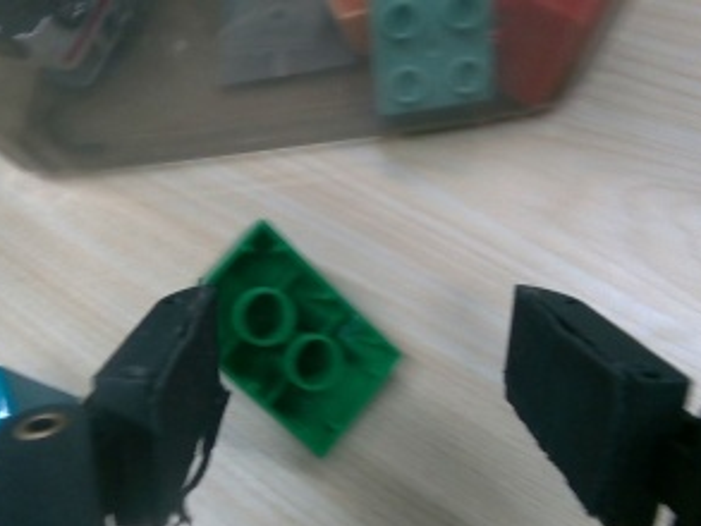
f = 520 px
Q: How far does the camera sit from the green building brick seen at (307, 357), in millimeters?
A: Close to 126 mm.
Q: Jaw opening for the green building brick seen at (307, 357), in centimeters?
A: Maybe 3.2 cm.
